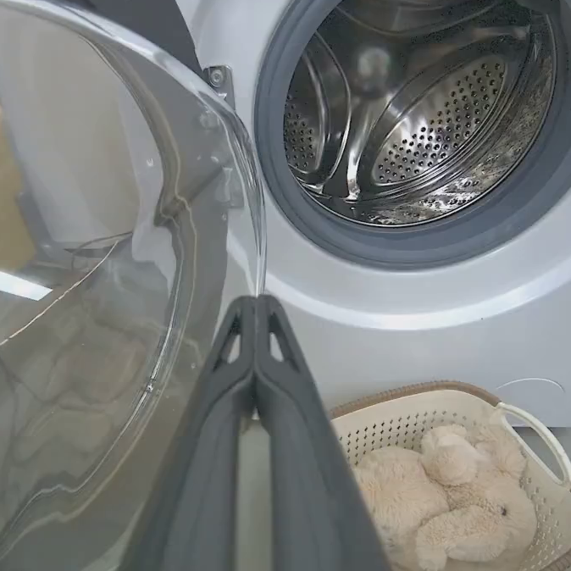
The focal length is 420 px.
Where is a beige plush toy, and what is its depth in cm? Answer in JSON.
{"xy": [484, 529], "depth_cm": 43.0}
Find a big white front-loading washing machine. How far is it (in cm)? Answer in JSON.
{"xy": [476, 252], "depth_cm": 47.4}
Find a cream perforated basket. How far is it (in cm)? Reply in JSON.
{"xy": [390, 418], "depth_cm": 55.5}
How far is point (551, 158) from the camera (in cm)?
41.5
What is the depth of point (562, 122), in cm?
39.9
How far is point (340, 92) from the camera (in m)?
0.72
